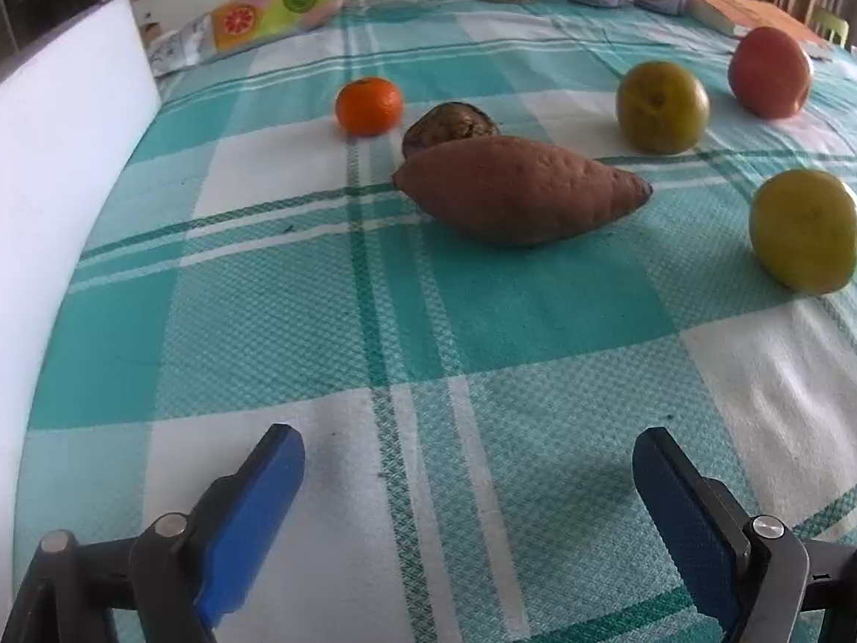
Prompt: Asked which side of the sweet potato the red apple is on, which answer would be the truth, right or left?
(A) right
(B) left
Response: A

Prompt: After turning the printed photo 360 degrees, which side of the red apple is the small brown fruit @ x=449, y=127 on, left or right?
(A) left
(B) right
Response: A

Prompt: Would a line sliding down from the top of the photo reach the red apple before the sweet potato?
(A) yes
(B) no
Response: A

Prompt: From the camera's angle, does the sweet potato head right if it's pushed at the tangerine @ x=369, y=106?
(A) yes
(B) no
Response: B

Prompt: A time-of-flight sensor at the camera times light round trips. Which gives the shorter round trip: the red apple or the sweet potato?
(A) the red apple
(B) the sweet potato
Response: B

